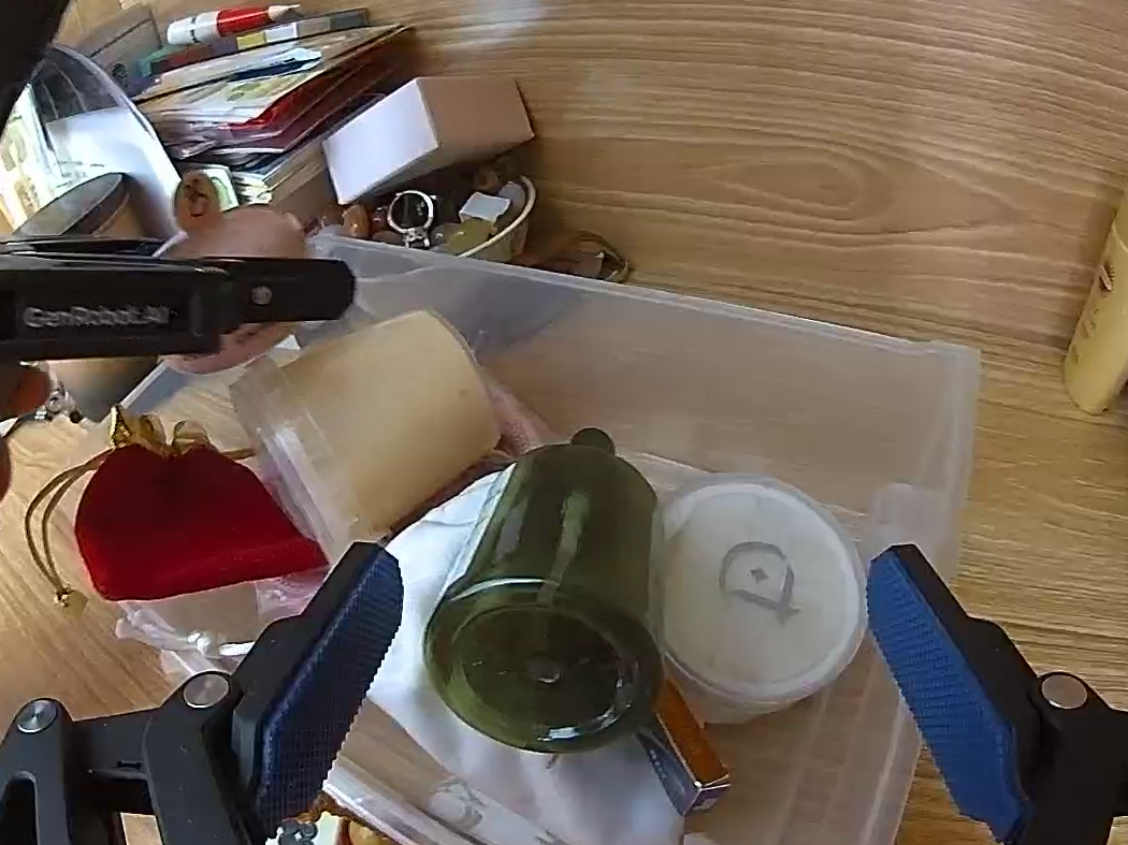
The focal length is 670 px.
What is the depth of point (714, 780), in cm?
11.6
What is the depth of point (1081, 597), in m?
0.183
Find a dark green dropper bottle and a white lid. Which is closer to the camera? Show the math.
Dark green dropper bottle: pixel (543, 653), depth ~ 10.1 cm
White lid: pixel (757, 570), depth ~ 16.2 cm
Comparison: 10.1 < 16.2
Answer: dark green dropper bottle
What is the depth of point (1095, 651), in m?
0.167
